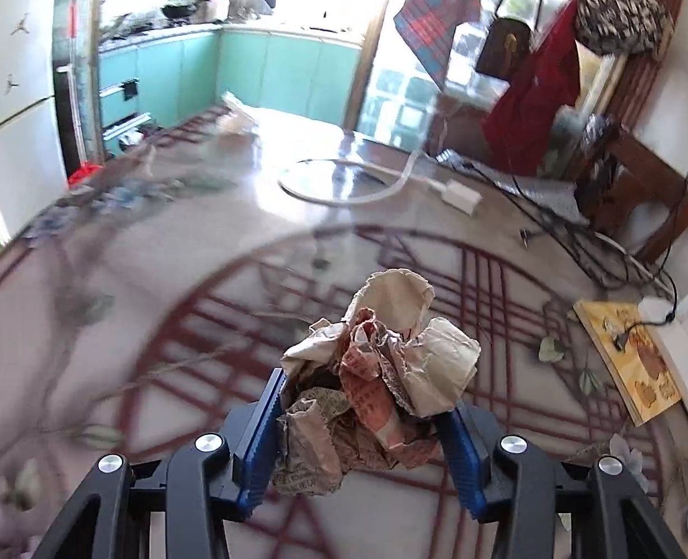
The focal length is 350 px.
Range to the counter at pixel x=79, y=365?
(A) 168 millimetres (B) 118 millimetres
(A)
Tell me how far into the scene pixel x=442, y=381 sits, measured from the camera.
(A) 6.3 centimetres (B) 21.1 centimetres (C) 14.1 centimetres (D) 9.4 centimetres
(D)
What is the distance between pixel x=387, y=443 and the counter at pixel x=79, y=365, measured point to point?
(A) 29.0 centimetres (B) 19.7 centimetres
(B)
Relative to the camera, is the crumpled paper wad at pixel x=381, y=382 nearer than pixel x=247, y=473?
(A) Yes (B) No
(B)
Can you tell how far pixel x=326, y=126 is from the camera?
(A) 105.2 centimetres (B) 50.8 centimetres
(B)
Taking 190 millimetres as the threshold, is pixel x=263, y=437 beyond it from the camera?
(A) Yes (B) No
(B)
